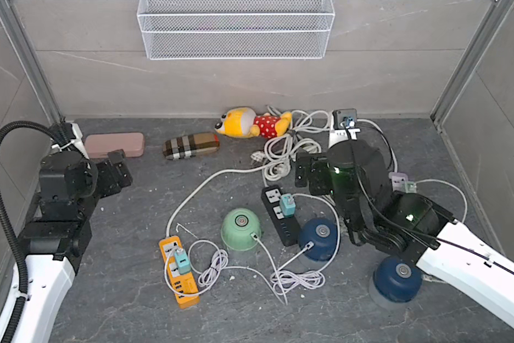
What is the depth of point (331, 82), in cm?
115.4
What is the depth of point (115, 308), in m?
0.873
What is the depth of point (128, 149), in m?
1.128
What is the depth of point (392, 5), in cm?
99.4
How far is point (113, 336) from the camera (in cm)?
83.4
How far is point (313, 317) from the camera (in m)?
0.859
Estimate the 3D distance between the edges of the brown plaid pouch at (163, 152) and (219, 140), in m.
0.161
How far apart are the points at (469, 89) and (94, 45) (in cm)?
107.0
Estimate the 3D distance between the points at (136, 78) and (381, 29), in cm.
67.8
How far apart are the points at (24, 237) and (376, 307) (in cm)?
72.0
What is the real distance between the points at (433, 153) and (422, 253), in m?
0.767
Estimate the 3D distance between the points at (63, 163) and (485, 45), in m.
1.060
